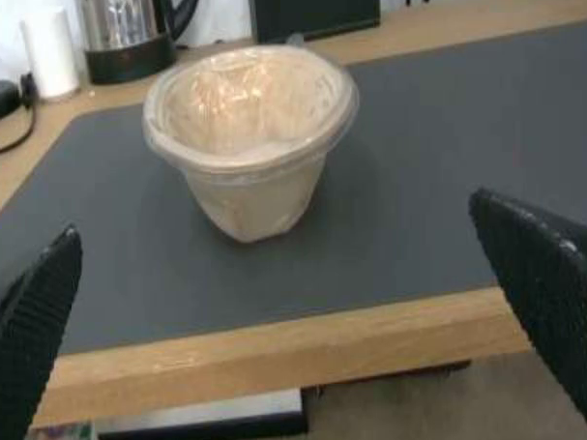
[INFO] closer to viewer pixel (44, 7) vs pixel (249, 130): Pixel (249, 130)
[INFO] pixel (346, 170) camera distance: 380 millimetres
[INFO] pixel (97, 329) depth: 253 millimetres
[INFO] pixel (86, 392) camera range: 220 millimetres
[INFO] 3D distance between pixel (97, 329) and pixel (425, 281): 181 millimetres
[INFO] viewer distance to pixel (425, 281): 263 millimetres
